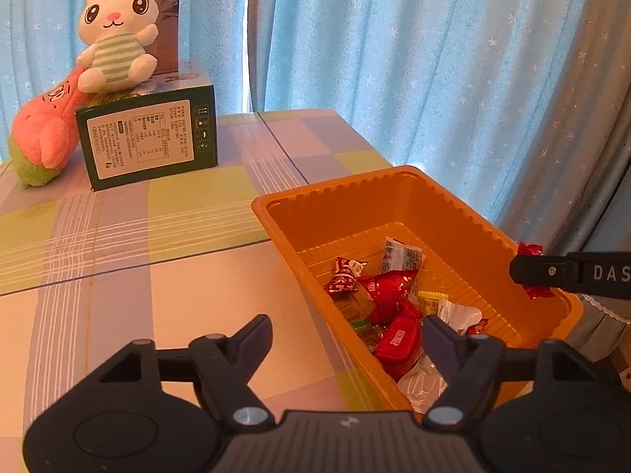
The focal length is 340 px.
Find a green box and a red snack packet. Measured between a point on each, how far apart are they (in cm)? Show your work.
Green box: at (155, 129), depth: about 37.8 cm
Red snack packet: at (388, 288), depth: about 25.5 cm
Offset across the image: about 34.5 cm
Depth offset = 37.8 - 25.5 = 12.3 cm
Total distance = sqrt(offset across the image^2 + depth offset^2) = sqrt(34.5^2 + 12.3^2) = 36.6 cm
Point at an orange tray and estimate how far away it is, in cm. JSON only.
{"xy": [321, 222], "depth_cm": 35.3}
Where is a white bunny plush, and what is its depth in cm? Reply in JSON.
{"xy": [117, 21], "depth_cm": 28.4}
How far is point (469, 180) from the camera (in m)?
0.922
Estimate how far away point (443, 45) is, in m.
0.675
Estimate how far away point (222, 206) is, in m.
0.392
